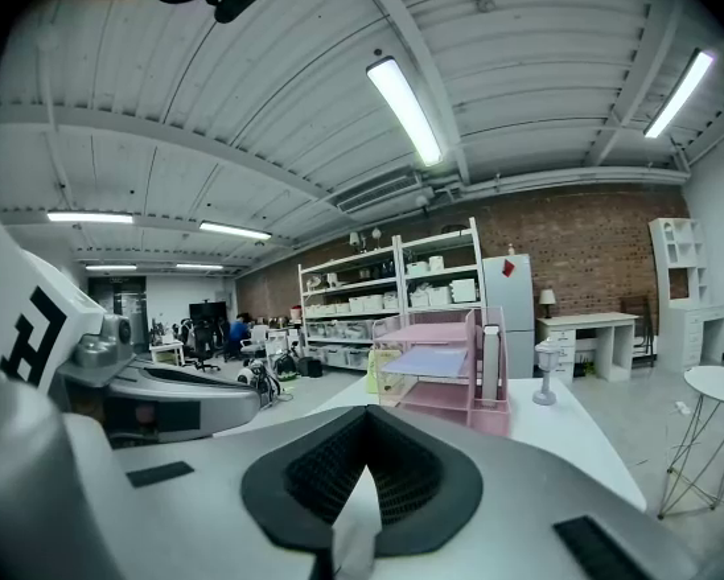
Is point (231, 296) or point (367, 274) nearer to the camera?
point (367, 274)

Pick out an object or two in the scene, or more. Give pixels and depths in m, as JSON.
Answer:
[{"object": "organizer", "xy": [441, 369], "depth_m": 0.426}]

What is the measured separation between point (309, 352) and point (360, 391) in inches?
120.40

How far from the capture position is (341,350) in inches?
122.05

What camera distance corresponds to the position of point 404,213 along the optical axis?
314.5 centimetres

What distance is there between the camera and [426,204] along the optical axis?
8.324 feet

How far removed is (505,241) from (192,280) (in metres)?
7.313

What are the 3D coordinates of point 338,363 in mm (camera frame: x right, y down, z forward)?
(-387, 1220, 3144)

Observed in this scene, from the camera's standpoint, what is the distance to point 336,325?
3219 millimetres

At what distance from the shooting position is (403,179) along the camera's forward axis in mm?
2395

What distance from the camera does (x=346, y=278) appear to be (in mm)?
3729

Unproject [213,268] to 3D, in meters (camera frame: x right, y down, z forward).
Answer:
(-4.157, -0.658, 4.882)

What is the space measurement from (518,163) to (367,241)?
8.791 ft

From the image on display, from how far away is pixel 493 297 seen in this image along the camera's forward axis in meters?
1.978

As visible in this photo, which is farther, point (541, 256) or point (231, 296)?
point (231, 296)

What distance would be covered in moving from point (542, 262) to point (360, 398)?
2896mm

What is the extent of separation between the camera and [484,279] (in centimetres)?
203.7

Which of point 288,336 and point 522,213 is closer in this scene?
point 522,213
